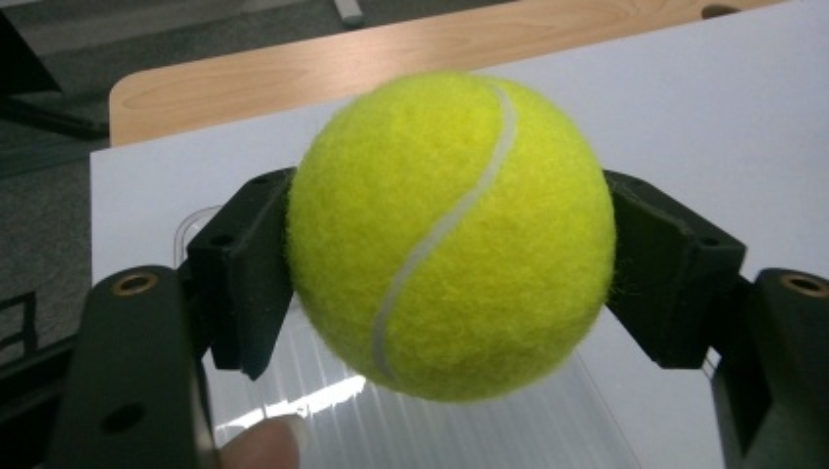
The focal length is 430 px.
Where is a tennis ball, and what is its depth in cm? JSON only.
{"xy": [452, 233], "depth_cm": 7.2}
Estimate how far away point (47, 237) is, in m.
1.012
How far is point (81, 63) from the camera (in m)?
1.318
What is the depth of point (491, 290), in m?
0.074
